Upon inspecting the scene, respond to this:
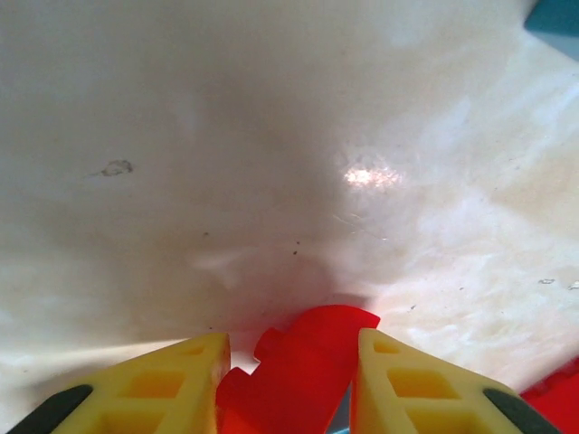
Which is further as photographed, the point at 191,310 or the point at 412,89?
the point at 191,310

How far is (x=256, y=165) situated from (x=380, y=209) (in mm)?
33

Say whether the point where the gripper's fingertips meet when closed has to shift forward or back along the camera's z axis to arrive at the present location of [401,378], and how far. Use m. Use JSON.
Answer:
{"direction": "back", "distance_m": 0.023}

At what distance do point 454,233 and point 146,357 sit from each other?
8.4 cm

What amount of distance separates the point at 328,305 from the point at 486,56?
0.234 feet

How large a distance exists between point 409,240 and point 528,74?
0.150 feet

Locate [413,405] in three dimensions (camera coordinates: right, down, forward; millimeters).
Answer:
(22, 31, 59)

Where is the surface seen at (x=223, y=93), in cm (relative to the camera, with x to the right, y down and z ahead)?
(-1.1, -2.3, 6.4)

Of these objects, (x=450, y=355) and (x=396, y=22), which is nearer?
(x=396, y=22)

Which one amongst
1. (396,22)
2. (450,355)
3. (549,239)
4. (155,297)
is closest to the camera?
(396,22)

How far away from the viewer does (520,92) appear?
7.8 cm

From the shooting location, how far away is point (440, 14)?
65 mm

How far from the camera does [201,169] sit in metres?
0.071

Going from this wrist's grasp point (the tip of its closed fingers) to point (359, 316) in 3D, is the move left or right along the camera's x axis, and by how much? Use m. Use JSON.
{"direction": "right", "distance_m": 0.021}

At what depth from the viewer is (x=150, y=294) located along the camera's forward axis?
0.283 feet

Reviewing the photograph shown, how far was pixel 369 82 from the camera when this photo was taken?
0.069 metres

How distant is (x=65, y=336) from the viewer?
8.8 cm

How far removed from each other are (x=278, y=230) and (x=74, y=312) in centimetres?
5.3

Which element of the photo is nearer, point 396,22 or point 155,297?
point 396,22

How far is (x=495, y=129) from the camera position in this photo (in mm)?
81

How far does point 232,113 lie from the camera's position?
67 millimetres

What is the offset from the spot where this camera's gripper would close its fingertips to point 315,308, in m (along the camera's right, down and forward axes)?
(0.008, -0.009, 0.008)

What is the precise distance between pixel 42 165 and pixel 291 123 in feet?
0.154

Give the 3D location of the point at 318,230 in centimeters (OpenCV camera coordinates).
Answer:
(0.9, 0.2, 8.7)

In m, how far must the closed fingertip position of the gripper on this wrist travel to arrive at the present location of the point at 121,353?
0.045

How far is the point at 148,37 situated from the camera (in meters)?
0.057

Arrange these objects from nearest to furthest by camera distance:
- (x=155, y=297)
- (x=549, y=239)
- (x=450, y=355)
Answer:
(x=155, y=297) < (x=549, y=239) < (x=450, y=355)
